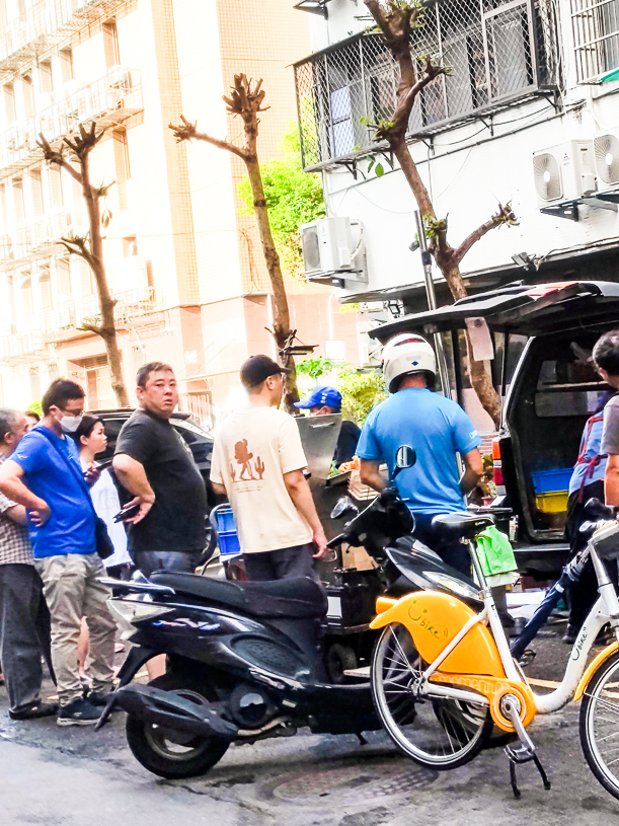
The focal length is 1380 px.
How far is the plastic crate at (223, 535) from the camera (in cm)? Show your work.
Edge pixels: (218, 505), (233, 556)
Real span ≈ 32.2 cm
Apparent span = √((233 - 218)² + (556 - 505)²) = 53 px
Depth = focal length · real span / apparent span = 1380 · 32.2 / 53 = 838.4 cm
